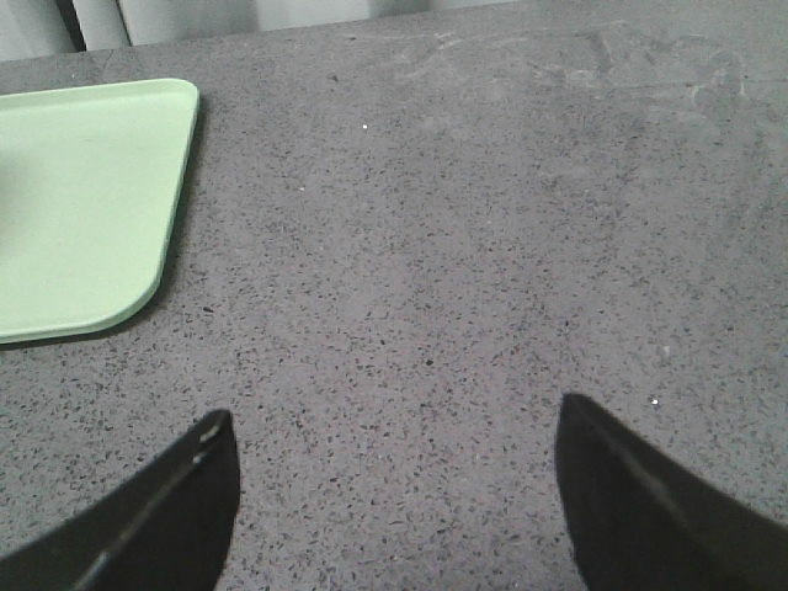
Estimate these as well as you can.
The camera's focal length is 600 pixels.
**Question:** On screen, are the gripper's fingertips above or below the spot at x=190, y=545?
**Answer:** above

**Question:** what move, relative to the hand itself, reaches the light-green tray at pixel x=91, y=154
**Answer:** 221 mm left, 2 mm up, 345 mm forward

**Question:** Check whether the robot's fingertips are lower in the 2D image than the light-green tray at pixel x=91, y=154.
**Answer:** yes

